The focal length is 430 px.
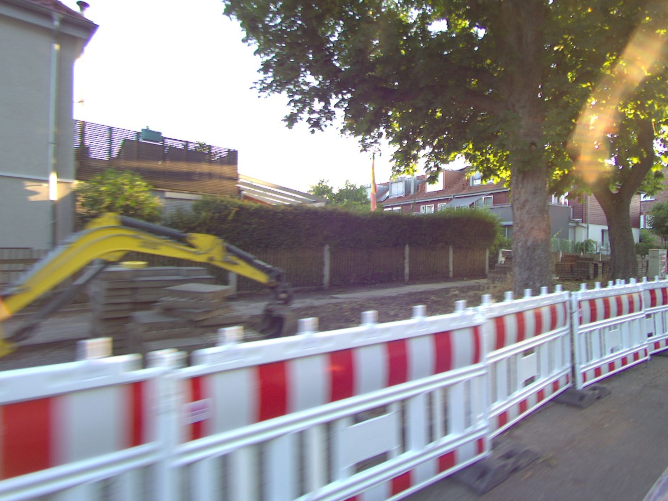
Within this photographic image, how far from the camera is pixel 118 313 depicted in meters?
4.82

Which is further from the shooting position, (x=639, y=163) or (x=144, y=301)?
(x=639, y=163)

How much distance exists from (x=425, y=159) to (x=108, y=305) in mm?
11482

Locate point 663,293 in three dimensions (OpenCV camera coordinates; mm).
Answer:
(4873, 608, 6105)

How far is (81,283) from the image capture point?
13.0ft

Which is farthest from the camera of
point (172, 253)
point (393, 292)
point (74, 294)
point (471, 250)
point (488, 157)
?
point (471, 250)

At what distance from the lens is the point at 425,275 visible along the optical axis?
1402 cm

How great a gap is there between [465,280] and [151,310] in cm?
1011

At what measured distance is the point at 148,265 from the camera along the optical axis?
17.9 ft

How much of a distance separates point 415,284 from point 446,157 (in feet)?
16.2

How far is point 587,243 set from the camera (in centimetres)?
2327

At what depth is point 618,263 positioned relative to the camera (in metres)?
12.3

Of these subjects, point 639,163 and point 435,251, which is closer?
point 639,163

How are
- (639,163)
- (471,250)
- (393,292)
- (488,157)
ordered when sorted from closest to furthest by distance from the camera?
(393,292)
(639,163)
(488,157)
(471,250)

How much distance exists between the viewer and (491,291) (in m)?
8.81

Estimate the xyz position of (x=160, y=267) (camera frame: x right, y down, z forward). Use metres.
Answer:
(-2.12, 0.20, 5.33)

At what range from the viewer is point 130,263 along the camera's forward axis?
17.4ft

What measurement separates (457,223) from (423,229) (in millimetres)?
1843

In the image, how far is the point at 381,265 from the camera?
12720 millimetres

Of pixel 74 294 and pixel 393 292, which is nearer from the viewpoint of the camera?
pixel 74 294

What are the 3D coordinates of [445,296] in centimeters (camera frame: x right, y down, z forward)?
(237, 93, 889)

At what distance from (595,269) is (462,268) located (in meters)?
4.20

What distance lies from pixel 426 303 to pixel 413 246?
5.49 metres
